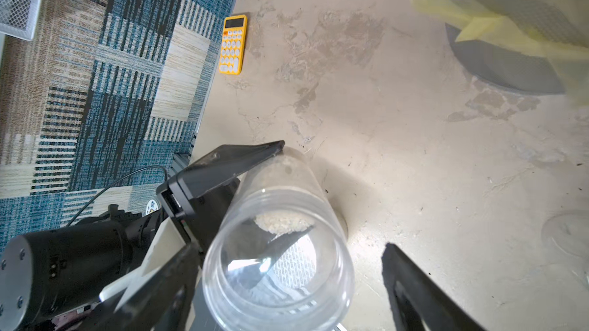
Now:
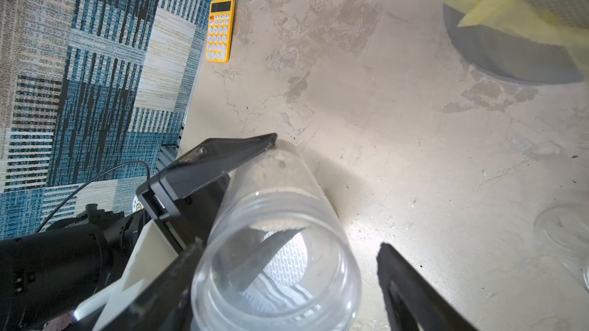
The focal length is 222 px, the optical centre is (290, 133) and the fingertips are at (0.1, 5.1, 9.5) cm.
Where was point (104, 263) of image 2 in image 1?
[124, 257]
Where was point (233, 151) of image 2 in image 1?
[243, 156]
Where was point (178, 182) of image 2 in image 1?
[194, 183]
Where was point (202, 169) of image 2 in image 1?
[216, 172]
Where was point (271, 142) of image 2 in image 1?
[279, 148]
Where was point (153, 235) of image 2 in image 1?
[169, 231]
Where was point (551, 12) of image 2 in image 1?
[536, 29]
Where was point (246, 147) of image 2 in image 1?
[255, 152]
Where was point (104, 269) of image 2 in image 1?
[124, 263]
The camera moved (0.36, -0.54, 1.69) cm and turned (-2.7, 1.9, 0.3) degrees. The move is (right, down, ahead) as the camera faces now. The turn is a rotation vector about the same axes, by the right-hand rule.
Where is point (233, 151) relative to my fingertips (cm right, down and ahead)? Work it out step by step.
Match in image 1: (243, 156)
Lens distortion: small
Without the rotation = (243, 156) rotated by (2.7, -1.9, -0.3) degrees = (236, 146)
Shift in y = 146 - 151 = -5 px, too small to triangulate
Estimated depth ≈ 16.4 cm
Right of the camera = (x - centre x) * depth / focal length = (233 - 290) * 16.4 / 222 = -4.2 cm
Down from the camera = (y - centre y) * depth / focal length = (151 - 133) * 16.4 / 222 = 1.3 cm
From the fingertips = (right, down, depth) - fingertips = (-4.2, 1.3, 16.4) - (0.1, 5.1, 9.5) = (-4.3, -3.8, 6.9) cm
Between the fingers? no
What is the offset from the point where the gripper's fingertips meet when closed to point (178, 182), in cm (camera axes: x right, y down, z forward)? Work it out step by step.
Match in image 1: (194, 183)
Lens distortion: small
Without the rotation = (194, 183) rotated by (2.7, -1.9, -0.3) degrees = (186, 173)
Shift in y = 173 - 182 = -9 px, too small to triangulate
Estimated depth ≈ 15.2 cm
Right of the camera ≈ -7.6 cm
Down from the camera ≈ 3.2 cm
From the fingertips = (right, down, depth) - fingertips = (-7.6, 3.2, 15.2) - (0.1, 5.1, 9.5) = (-7.7, -1.9, 5.7) cm
Between the fingers? no
